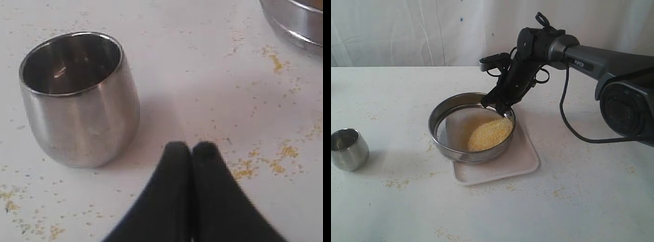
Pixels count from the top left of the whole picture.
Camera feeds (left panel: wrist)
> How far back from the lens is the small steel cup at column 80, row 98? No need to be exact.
roughly 26cm
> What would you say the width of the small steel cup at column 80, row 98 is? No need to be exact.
roughly 7cm
